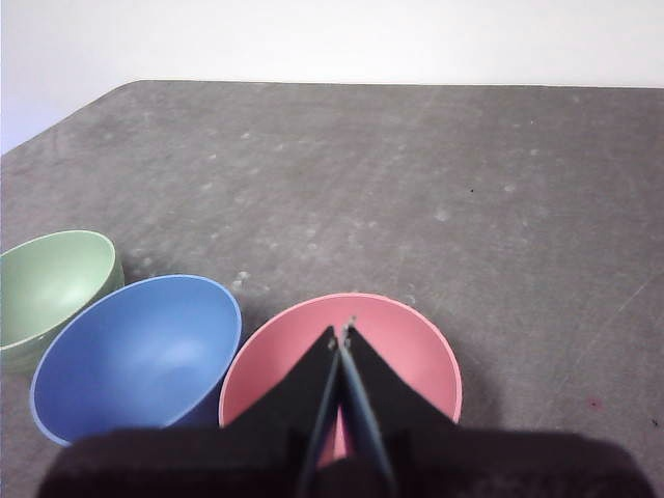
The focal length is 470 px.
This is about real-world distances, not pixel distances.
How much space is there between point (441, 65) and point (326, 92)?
0.643 feet

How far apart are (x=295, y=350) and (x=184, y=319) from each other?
12.0cm

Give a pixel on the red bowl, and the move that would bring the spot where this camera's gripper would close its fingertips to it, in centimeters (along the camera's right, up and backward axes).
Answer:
[405,348], offset (4.7, -4.7, -20.5)

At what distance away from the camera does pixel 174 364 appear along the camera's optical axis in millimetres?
404

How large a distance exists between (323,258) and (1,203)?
51.6cm

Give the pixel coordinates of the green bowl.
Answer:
(52,283)

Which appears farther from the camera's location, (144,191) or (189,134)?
(189,134)

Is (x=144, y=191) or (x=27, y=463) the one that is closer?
(x=27, y=463)

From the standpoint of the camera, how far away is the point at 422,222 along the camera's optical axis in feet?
1.67

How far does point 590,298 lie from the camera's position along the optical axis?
1.309ft

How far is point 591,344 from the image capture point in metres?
0.36

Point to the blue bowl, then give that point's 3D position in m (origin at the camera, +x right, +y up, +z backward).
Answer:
[140, 354], at (-0.170, -0.091, -0.401)

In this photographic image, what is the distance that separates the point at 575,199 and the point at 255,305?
13.80 inches

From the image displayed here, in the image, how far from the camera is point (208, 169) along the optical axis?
66.6 centimetres

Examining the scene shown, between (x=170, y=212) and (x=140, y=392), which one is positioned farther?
(x=170, y=212)

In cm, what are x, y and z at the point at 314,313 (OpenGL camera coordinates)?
(-1.9, -4.9, -34.8)

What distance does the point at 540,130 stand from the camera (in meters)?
0.61

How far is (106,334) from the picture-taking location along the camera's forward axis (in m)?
0.38

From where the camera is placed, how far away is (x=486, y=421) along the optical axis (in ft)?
1.09

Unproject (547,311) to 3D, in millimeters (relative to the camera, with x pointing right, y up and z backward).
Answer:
(174, -54, -395)
